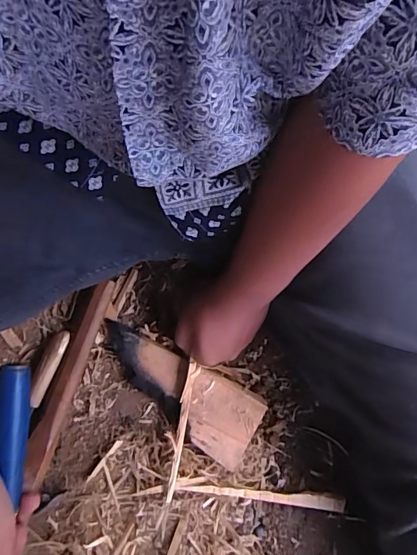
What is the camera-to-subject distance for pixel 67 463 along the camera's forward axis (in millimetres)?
516

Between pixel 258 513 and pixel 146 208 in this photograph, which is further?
pixel 258 513

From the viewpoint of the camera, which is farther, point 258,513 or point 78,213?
point 258,513

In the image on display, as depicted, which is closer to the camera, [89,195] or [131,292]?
[89,195]

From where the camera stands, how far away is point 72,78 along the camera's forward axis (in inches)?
10.35

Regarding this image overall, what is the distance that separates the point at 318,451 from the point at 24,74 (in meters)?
0.488

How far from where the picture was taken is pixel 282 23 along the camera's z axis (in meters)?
0.209

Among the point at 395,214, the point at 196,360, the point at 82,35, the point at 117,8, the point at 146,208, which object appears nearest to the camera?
the point at 117,8

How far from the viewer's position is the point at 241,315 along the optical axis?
1.457ft

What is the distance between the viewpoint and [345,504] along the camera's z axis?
51.7cm

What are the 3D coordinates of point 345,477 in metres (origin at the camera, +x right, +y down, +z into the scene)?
(0.163, 0.238, 0.520)

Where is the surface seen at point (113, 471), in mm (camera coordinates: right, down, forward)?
(-111, 226, 510)

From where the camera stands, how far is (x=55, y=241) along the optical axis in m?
0.392

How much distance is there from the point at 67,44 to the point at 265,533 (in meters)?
0.530

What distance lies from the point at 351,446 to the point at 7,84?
501mm

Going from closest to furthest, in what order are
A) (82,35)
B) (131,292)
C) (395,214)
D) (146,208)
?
(82,35) → (395,214) → (146,208) → (131,292)

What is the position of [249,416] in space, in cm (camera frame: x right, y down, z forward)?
(4.7, 16.0, 50.5)

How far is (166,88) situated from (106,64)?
36 mm

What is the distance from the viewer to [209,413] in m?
0.505

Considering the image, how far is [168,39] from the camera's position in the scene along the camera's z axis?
214mm

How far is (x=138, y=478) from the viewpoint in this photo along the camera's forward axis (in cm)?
51.0

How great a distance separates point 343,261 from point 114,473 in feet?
1.169

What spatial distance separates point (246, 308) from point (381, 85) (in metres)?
0.259
